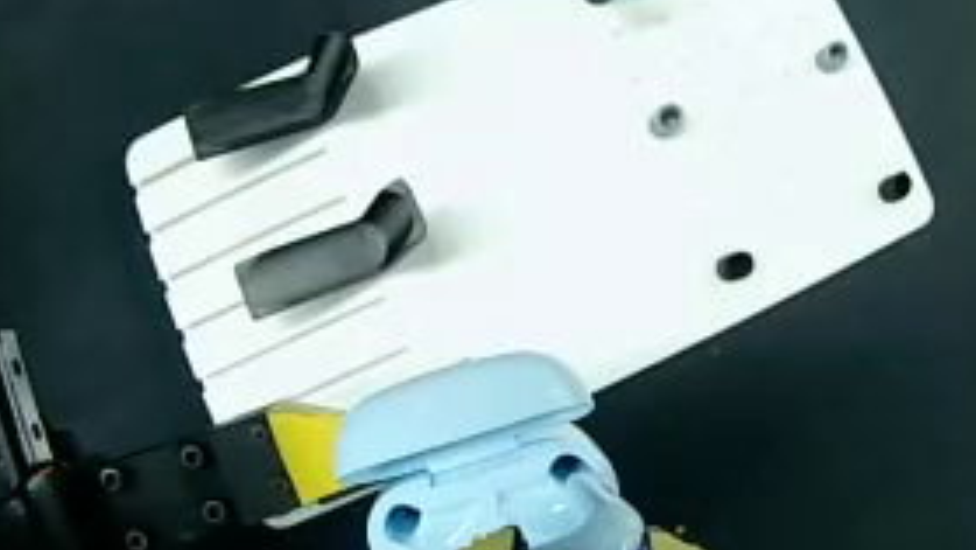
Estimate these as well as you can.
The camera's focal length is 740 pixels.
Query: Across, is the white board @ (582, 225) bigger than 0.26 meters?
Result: No
